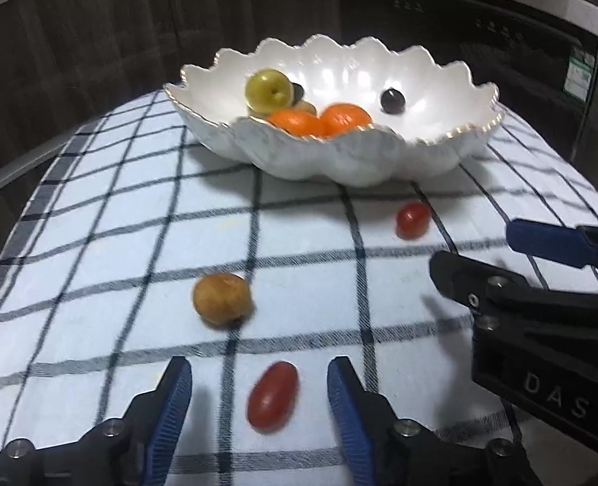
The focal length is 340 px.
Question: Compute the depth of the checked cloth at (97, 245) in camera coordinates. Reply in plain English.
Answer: It's 20.4 centimeters away.

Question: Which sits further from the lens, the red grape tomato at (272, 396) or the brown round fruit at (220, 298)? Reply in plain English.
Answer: The more distant is the brown round fruit.

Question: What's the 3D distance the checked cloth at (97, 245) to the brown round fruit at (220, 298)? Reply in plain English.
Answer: Straight line: 12.1 centimeters.

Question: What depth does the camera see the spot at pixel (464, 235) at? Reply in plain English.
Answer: 20.5 centimeters.

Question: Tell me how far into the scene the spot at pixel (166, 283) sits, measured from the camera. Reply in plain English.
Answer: It's about 17.9 centimeters away.

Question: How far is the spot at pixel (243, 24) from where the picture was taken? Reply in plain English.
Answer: Estimated at 62.4 centimeters.

